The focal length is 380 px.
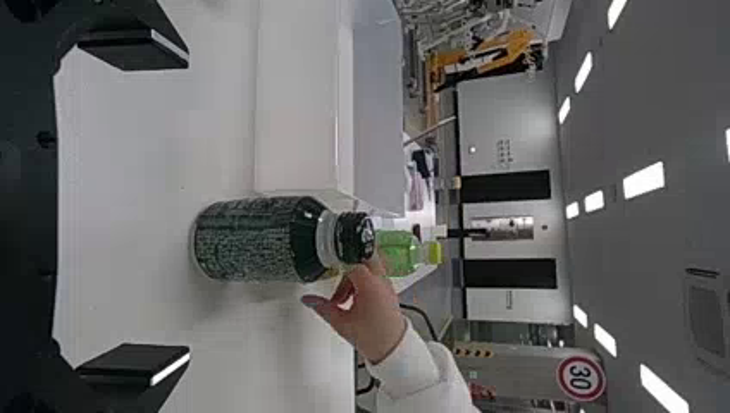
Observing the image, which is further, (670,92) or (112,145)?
(670,92)

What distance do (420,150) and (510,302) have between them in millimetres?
6600

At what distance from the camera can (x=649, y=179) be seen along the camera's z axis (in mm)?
3942

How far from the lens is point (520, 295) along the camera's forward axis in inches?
285.52

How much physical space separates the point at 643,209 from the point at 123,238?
16.468ft

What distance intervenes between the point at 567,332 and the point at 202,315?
802.5 cm

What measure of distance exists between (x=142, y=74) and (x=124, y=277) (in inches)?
5.23

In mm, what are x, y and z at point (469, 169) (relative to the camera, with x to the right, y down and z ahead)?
(1995, -717, 7536)

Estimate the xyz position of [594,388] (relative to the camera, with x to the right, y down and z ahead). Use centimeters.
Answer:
(237.3, 193.7, 391.1)

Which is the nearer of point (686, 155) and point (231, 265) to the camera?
point (231, 265)

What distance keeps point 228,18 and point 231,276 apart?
9.09 inches

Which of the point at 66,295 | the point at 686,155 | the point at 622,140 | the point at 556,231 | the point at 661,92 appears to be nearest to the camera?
the point at 66,295

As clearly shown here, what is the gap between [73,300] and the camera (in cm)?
19.8

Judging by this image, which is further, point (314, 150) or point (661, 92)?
point (661, 92)

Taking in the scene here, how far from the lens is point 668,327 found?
3.604 meters

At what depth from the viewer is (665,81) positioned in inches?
143.61

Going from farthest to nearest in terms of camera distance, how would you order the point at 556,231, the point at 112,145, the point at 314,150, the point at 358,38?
the point at 556,231 → the point at 358,38 → the point at 314,150 → the point at 112,145

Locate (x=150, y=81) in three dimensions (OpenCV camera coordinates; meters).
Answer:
(-0.150, -0.084, 0.253)

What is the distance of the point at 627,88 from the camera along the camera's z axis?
446.3 centimetres

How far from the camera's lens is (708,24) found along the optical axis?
3.022 metres

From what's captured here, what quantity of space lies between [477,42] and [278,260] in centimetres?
501.7

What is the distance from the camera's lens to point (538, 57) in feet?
18.261

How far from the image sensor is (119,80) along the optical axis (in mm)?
231
